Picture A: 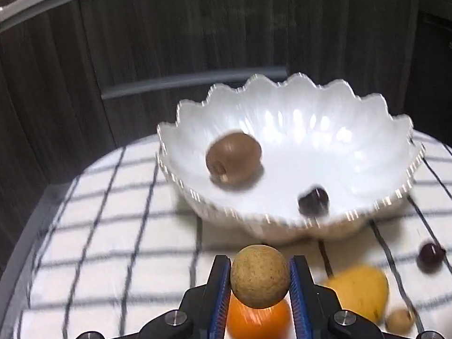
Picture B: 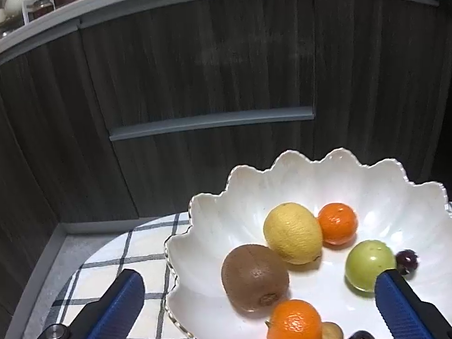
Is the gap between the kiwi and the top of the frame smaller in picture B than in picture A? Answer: no
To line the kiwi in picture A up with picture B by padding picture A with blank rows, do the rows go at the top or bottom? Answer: top
